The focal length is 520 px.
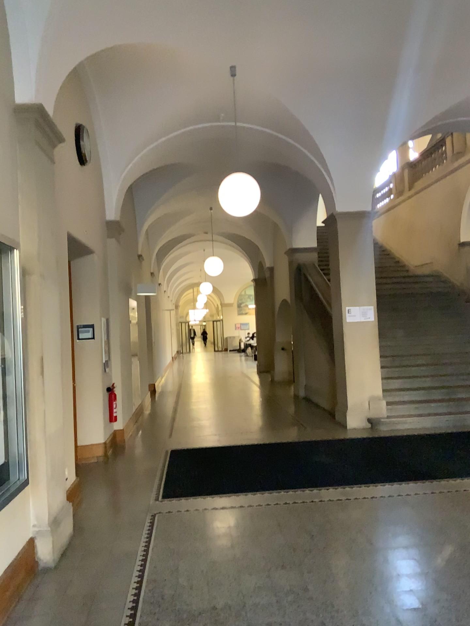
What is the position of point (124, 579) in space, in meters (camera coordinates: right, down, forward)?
(-0.70, 1.76, 3.36)

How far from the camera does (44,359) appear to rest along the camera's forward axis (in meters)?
3.73

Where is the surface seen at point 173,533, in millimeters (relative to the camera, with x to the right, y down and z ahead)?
(-467, 1765, 4055)

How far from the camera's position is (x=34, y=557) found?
11.6 feet

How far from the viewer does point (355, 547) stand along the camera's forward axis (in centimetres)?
367

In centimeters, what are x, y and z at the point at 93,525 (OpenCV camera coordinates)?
(-116, 181, 430)

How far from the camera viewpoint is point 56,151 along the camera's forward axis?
4176 mm

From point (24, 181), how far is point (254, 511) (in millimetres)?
3230

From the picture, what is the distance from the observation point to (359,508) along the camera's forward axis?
4426 mm

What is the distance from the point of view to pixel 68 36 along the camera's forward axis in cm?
413

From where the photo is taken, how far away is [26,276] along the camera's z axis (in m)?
3.55

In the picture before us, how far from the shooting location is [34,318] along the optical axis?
3543 mm

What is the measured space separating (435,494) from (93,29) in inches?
196

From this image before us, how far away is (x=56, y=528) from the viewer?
385cm

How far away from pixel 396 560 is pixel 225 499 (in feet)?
5.87

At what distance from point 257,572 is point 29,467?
1.61m
